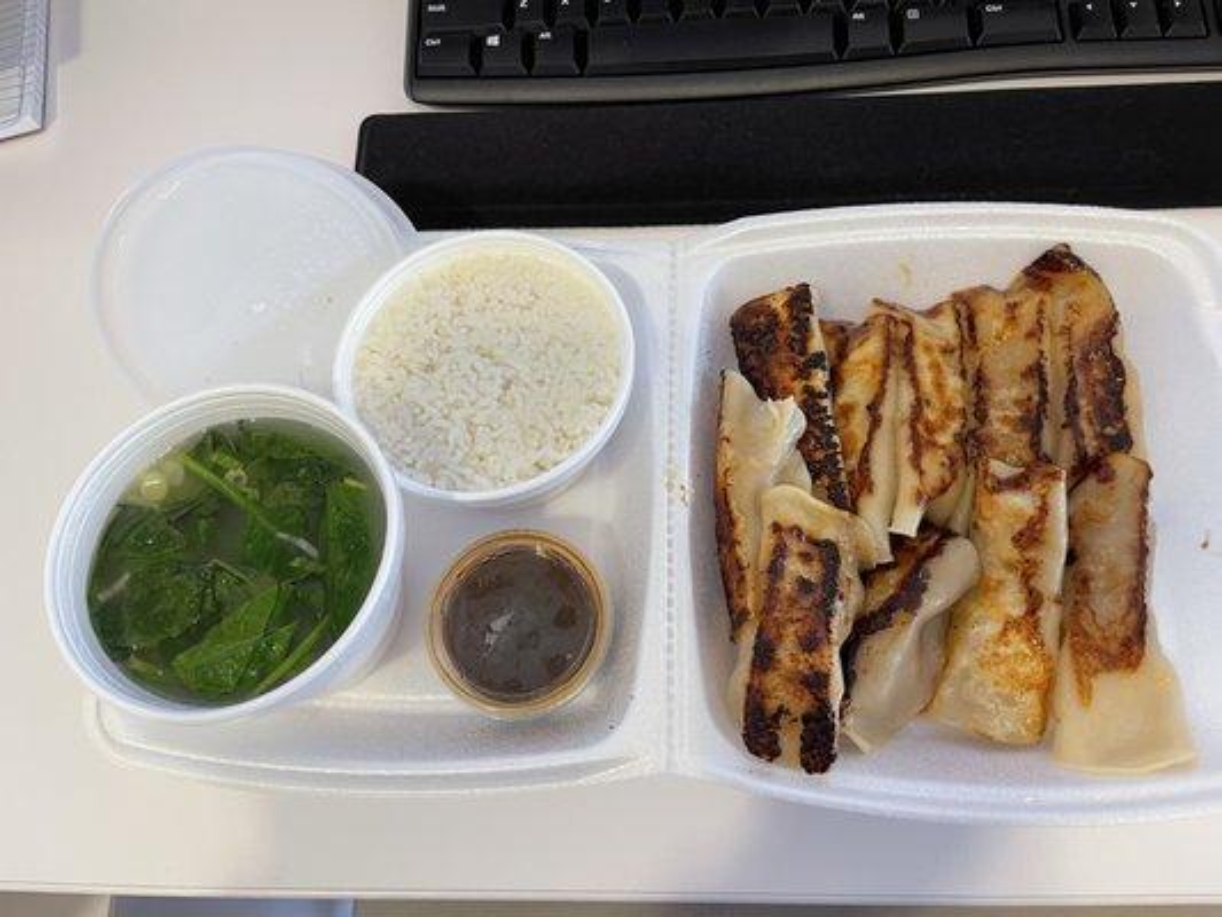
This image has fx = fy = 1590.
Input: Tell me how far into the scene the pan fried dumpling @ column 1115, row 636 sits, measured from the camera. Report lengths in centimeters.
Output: 55.6 centimeters
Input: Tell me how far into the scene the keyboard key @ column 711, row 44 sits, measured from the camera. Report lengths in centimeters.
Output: 66.6 centimeters
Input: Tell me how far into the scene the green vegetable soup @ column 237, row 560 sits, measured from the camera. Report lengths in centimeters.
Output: 59.0 centimeters
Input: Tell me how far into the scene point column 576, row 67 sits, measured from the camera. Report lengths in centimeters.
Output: 66.8 centimeters
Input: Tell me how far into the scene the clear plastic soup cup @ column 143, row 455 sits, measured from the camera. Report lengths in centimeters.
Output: 58.2 centimeters
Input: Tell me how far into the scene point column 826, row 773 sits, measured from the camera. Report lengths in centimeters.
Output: 54.4 centimeters
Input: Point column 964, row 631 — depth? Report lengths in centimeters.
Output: 57.6 centimeters
